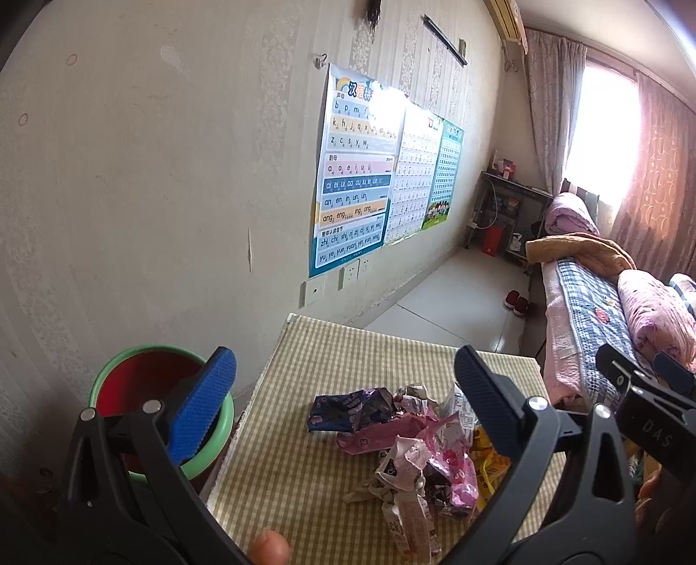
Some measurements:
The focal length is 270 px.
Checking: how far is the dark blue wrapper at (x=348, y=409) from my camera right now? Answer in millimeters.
308 millimeters from the camera.
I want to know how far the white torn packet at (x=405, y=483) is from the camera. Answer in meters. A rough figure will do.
Roughly 0.20 meters from the viewpoint.
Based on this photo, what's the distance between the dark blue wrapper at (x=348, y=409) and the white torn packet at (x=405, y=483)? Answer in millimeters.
They're about 127 millimeters apart.
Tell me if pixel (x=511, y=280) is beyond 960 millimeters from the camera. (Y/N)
Y
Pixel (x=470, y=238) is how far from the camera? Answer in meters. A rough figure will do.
The depth is 2.22 meters.
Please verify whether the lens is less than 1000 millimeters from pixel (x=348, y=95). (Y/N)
Y
